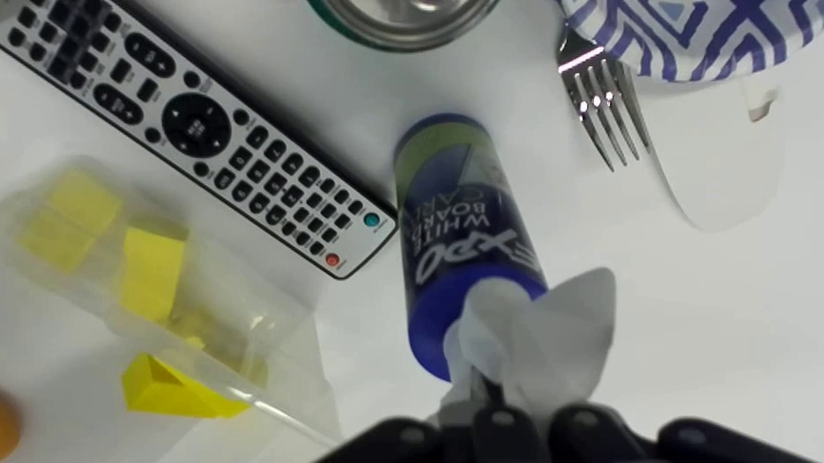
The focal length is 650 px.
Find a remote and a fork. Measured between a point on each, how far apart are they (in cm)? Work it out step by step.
Remote: at (196, 132), depth ~ 28.6 cm
Fork: at (605, 106), depth ~ 29.8 cm
Gap in the image plane ~ 18.5 cm
Depth gap = 29.8 - 28.6 = 1.2 cm
Straight-line distance = sqrt(gap in the image plane**2 + depth gap**2) = sqrt(18.5**2 + 1.2**2) = 18.5 cm
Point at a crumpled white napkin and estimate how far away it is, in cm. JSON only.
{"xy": [562, 338], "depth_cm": 15.5}
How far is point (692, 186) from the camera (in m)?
0.33
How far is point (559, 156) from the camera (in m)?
0.32
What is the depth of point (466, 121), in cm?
30.2
